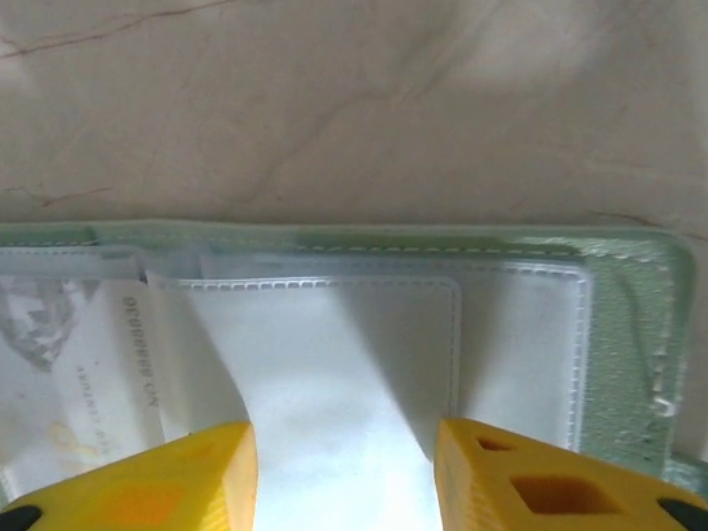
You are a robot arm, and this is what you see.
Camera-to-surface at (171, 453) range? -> It's 7.8 centimeters away.
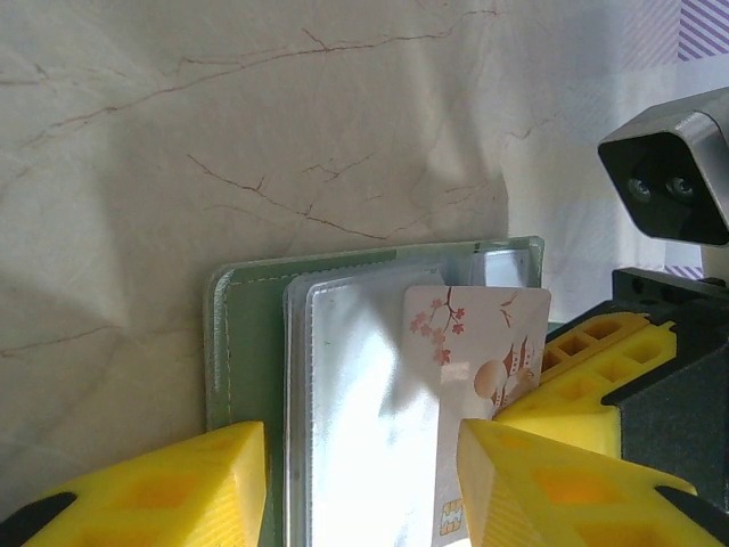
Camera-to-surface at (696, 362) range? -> It's 12.1 centimeters away.
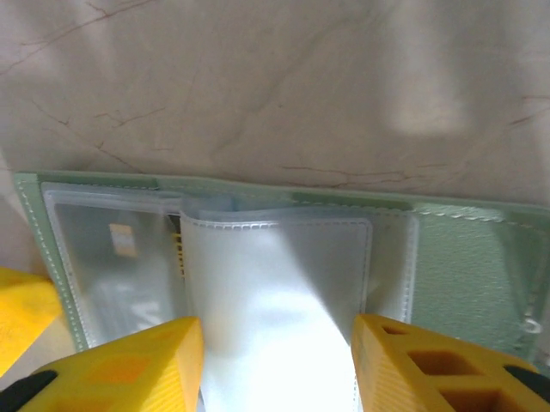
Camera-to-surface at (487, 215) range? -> It's 7.6 centimeters away.
